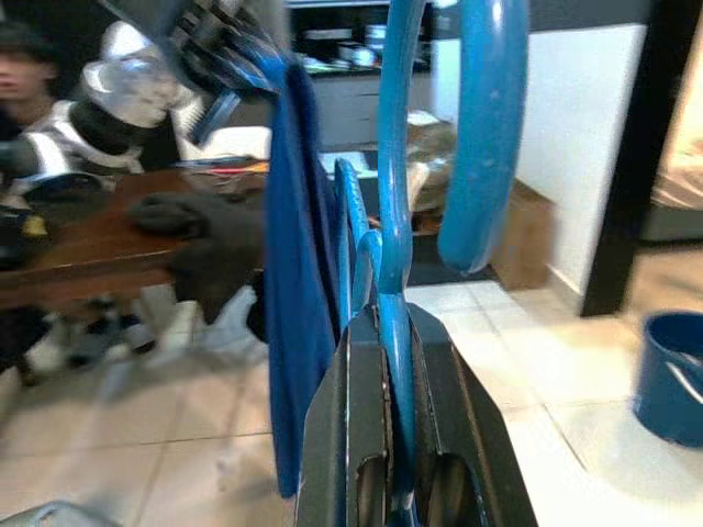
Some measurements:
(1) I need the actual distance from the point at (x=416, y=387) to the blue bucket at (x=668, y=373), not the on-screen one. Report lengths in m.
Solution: 1.074 m or so.
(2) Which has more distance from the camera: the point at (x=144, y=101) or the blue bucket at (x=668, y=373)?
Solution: The blue bucket at (x=668, y=373), it's more distant.
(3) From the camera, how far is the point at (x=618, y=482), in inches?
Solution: That's 35.3 in.
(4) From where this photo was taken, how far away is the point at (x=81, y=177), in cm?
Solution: Close to 39.1 cm.
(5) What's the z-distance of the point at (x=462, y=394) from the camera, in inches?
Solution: Around 2.8 in.
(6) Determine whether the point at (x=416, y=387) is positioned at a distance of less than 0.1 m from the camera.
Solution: Yes
